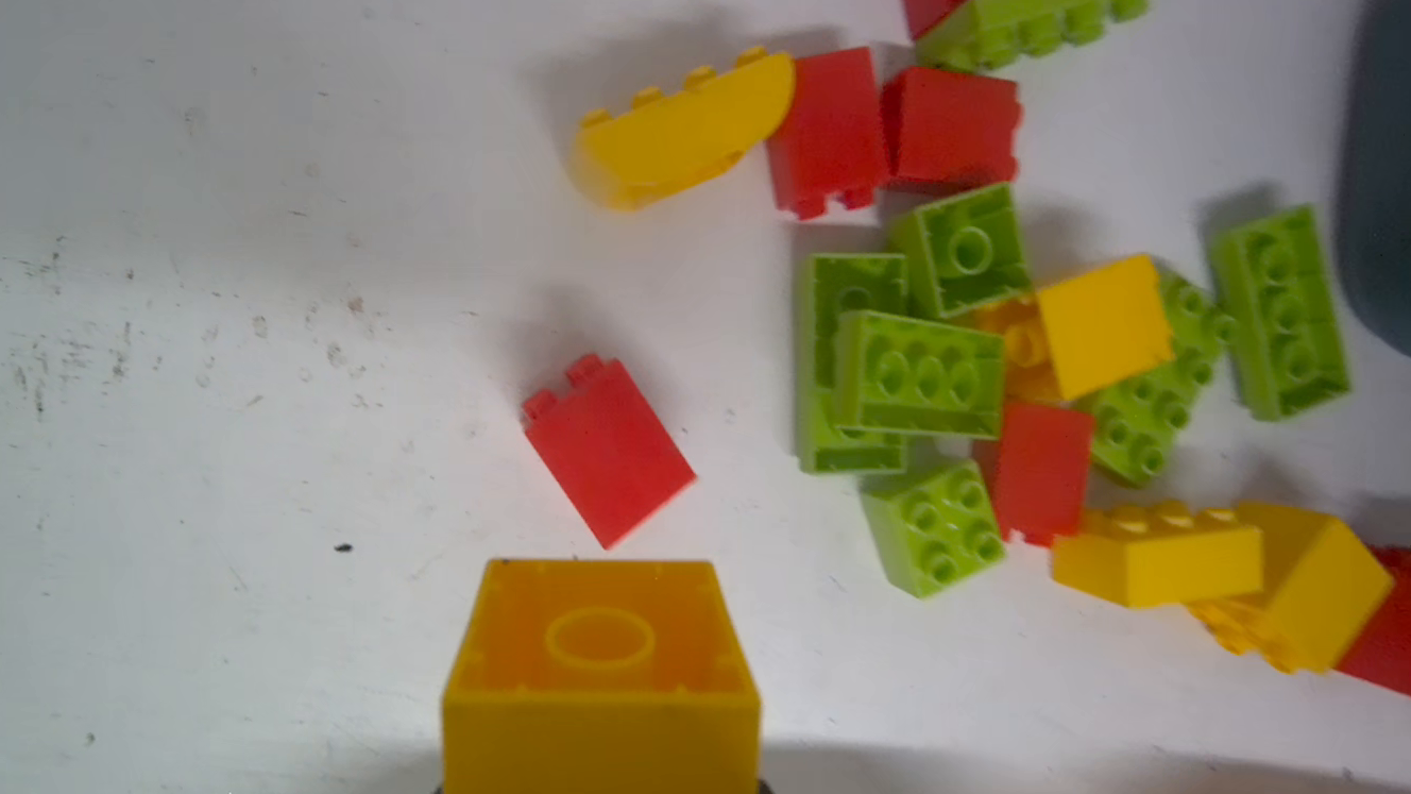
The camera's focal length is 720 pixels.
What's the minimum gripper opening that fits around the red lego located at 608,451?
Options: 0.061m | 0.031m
0.031m
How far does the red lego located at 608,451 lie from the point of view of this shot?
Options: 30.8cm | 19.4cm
19.4cm
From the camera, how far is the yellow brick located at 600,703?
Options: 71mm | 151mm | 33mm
71mm
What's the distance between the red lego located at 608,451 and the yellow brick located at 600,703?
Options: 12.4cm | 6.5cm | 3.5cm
12.4cm
